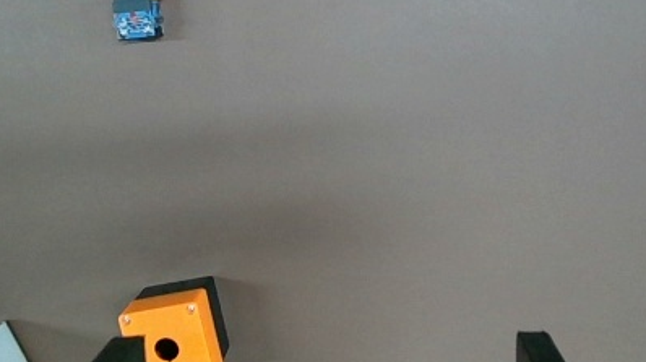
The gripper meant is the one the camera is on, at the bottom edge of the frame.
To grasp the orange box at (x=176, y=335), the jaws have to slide left.
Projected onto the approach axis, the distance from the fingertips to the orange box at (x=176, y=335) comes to 0.38 meters.
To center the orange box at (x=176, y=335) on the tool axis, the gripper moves 0.16 meters to the left and 0.18 meters down.
